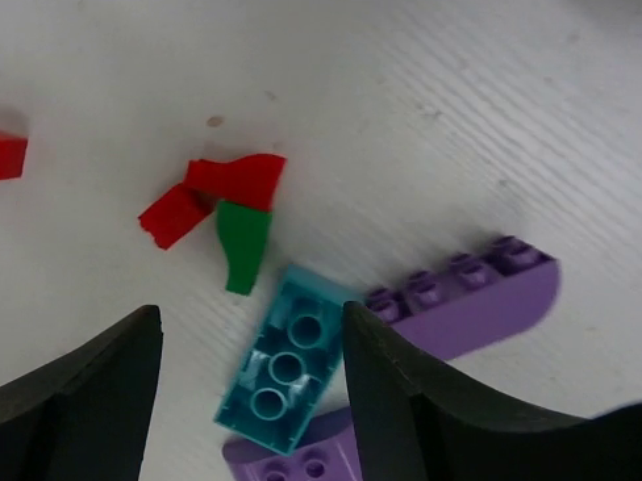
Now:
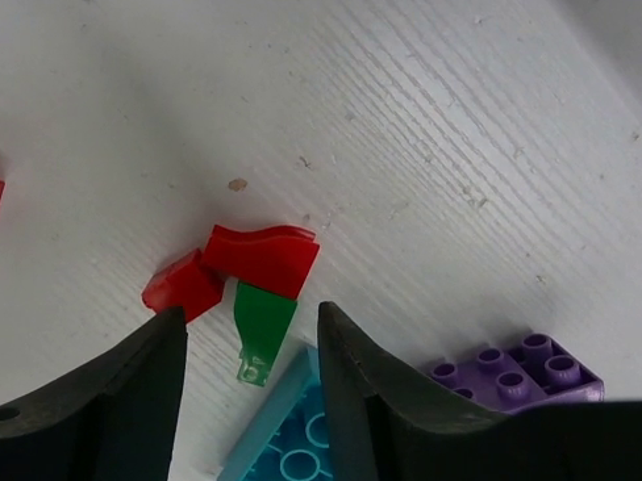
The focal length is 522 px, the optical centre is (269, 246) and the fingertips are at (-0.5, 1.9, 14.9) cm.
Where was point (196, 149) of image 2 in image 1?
[178, 94]
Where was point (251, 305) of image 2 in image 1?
[232, 221]
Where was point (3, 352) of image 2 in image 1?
[34, 284]
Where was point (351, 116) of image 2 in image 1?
[307, 50]
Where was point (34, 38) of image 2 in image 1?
[43, 17]
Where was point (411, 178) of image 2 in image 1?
[367, 100]
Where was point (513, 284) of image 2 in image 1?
[478, 191]
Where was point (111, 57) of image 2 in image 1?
[103, 25]
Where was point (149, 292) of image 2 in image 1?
[146, 219]
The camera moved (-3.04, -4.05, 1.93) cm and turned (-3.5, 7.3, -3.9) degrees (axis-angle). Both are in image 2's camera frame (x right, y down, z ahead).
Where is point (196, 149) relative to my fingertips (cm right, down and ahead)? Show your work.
Match in image 1: (178, 94)
Lens distortion: small
With the camera's turn undone = (178, 94) rotated by (3.5, -7.3, 3.9) degrees = (117, 45)
Parallax in y = 45 - 149 = -104 px
Pixels from centre = 45 - 246 = -201 px
Depth = (focal length · move down - pixels from centre · move ahead) / parallax = (522 · (-4.05) - (-201) · 1.93) / (-104) = (-2114.1 - (-387.93)) / (-104) = -1726.17 / (-104) = 16.6 cm
Right of the camera = (x - centre x) · depth / focal length = (196 - 269) · 16.6 / 522 = -2.3 cm
Down from the camera = (y - centre y) · depth / focal length = (149 - 246) · 16.6 / 522 = -3.1 cm
From the fingertips = (right, down, depth) - fingertips = (-2.3, -3.1, 16.6) - (-0.5, 1.9, 14.9) = (-1.8, -5.0, 1.7) cm
Between the fingers? no
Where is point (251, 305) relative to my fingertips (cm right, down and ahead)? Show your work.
Match in image 1: (232, 221)
Lens distortion: small
With the camera's turn undone = (232, 221) rotated by (3.5, -7.3, 3.9) degrees = (167, 183)
Parallax in y = 183 - 305 = -122 px
Pixels from centre = 183 - 246 = -63 px
Depth = (focal length · move down - pixels from centre · move ahead) / parallax = (522 · (-4.05) - (-63) · 1.93) / (-122) = (-2114.1 - (-121.59)) / (-122) = -1992.51 / (-122) = 16.3 cm
Right of the camera = (x - centre x) · depth / focal length = (251 - 269) · 16.3 / 522 = -0.6 cm
Down from the camera = (y - centre y) · depth / focal length = (305 - 246) · 16.3 / 522 = 1.8 cm
From the fingertips = (right, down, depth) - fingertips = (-0.6, 1.8, 16.3) - (-0.5, 1.9, 14.9) = (-0.1, -0.1, 1.4) cm
Between the fingers? maybe
